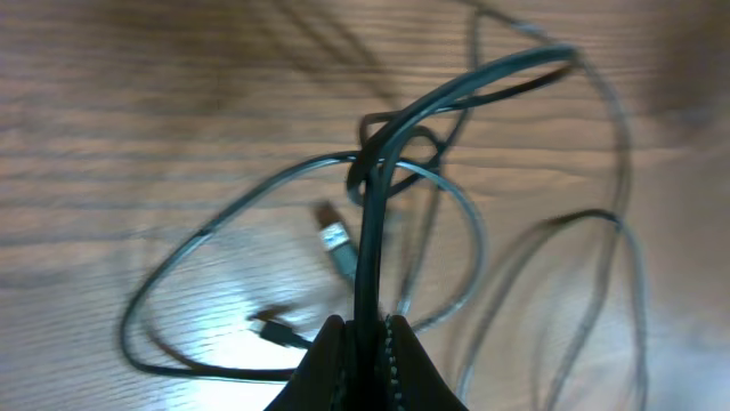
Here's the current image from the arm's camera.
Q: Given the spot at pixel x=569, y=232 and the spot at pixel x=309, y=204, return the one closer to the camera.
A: spot at pixel x=309, y=204
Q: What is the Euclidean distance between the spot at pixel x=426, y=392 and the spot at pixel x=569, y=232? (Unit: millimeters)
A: 286
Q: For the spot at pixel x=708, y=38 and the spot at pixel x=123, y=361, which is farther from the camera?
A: spot at pixel x=708, y=38
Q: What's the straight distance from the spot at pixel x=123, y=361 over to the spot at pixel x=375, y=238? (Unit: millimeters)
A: 170
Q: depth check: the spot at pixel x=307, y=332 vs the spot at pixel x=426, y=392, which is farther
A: spot at pixel x=307, y=332
